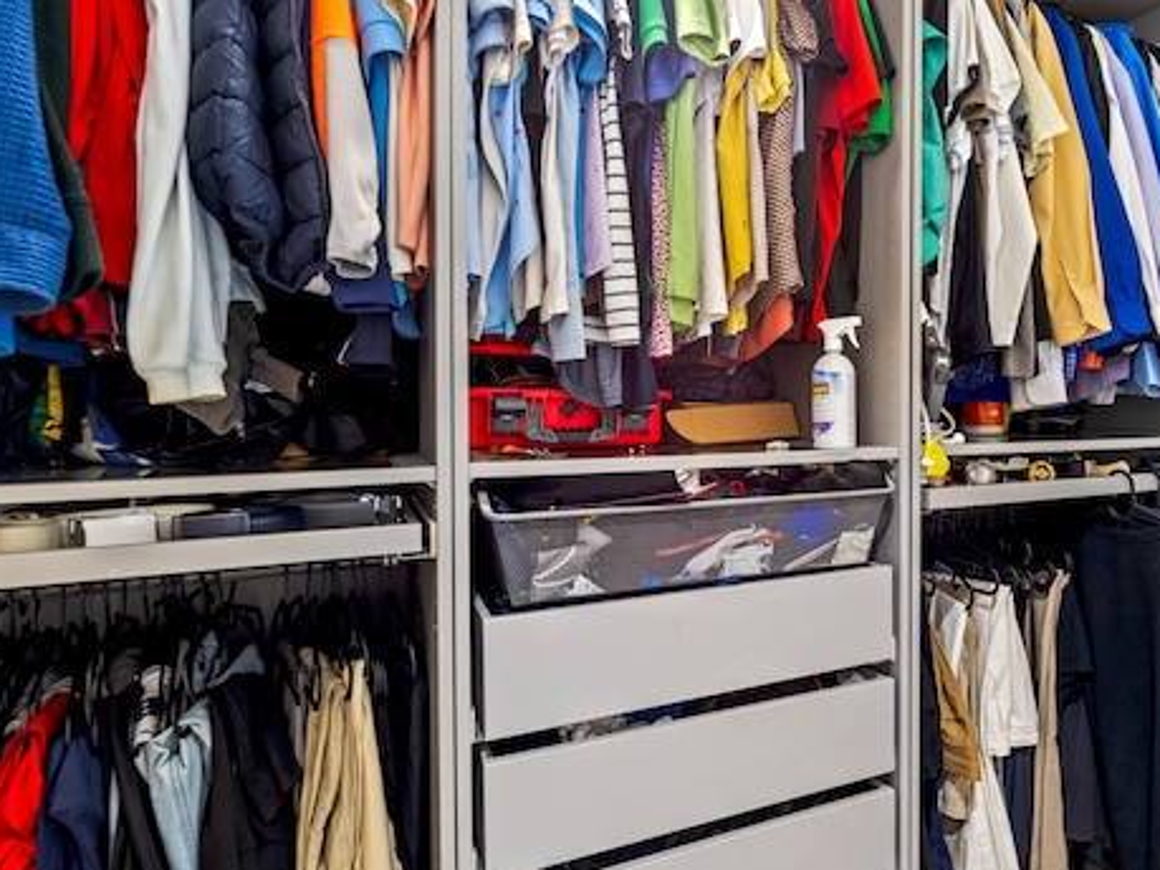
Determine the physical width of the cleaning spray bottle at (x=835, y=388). 8 cm.
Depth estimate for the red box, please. 169 cm.
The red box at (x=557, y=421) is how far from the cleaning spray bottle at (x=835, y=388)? 52 cm.
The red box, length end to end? 34 cm.
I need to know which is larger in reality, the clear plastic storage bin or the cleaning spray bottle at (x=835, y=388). The clear plastic storage bin.
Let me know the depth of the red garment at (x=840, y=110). 177 cm.
